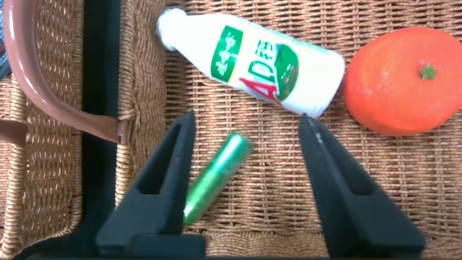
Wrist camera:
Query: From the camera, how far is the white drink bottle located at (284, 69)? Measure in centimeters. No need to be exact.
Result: 16 centimeters
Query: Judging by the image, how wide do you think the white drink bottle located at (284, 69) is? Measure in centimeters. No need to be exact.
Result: 5 centimeters
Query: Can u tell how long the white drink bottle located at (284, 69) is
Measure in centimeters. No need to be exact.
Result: 15 centimeters
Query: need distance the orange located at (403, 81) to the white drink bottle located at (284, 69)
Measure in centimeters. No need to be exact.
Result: 7 centimeters
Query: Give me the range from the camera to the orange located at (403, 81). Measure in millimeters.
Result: 146 millimeters
